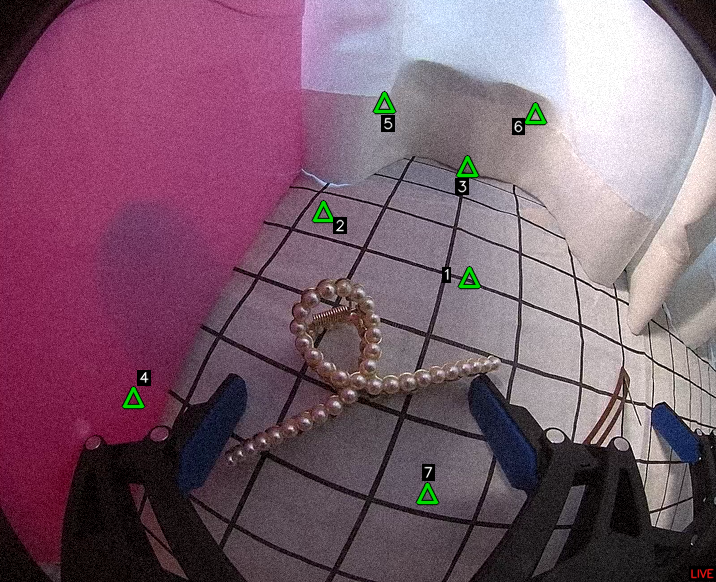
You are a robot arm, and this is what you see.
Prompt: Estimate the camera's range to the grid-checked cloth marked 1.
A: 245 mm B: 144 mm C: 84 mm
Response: B

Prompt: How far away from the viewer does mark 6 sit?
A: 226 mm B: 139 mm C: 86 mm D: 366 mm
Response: B

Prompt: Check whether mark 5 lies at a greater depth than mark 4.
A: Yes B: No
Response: A

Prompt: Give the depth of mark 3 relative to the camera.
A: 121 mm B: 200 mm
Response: B

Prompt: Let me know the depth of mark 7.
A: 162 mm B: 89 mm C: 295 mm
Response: B

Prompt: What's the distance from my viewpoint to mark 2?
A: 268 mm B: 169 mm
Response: B

